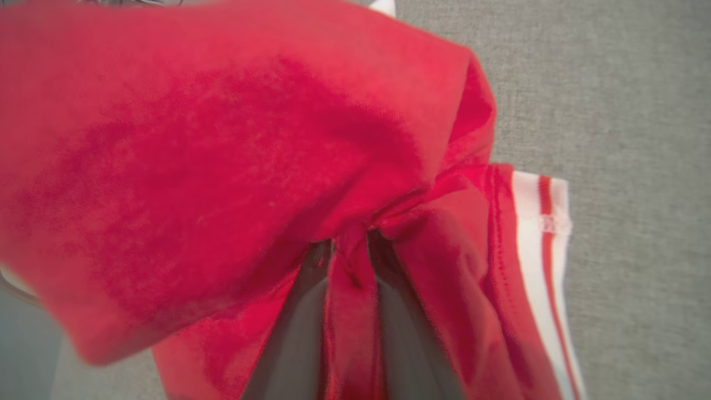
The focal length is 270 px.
**distance from camera to the spot at (575,326)?**
0.087m

**Along the viewing direction, how far away is the spot at (564,316)?**
0.088m

**Give me the direct distance from the spot at (639,359) to the spot at (598,98).**
0.095m

